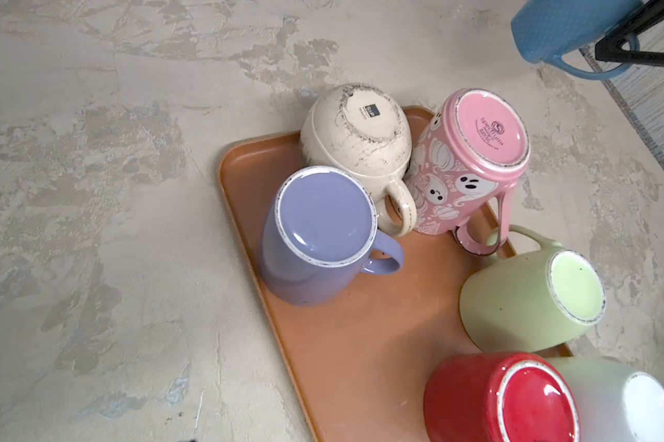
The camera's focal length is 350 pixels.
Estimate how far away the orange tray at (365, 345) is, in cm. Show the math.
Actual size: about 17.0 cm
Edge pixels: (289, 373), (458, 311)
Size in the image = sqrt((458 - 289)^2 + (373 - 311)^2) = 180 px
Depth = focal length * actual size / size in the image = 350 * 17.0 / 180 = 33.1 cm
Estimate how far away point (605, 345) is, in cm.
40.2
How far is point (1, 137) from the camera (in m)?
0.28
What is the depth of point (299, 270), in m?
0.24
